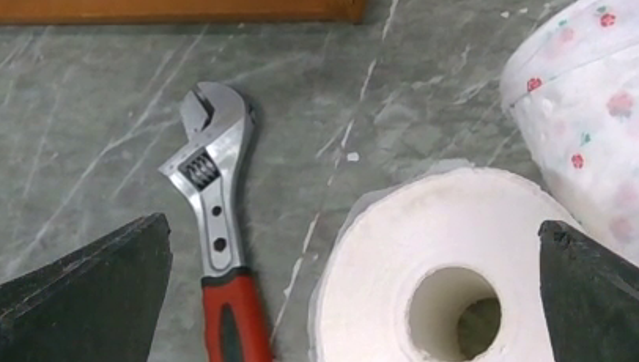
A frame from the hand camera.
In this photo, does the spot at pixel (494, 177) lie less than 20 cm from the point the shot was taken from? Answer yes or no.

no

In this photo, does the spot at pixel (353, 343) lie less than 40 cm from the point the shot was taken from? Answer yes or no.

yes

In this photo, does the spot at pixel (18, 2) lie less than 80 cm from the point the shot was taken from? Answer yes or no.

yes

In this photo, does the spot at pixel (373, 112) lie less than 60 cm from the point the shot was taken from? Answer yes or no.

yes

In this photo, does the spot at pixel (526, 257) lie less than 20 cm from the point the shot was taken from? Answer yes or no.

no

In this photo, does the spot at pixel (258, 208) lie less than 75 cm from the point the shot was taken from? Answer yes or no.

yes

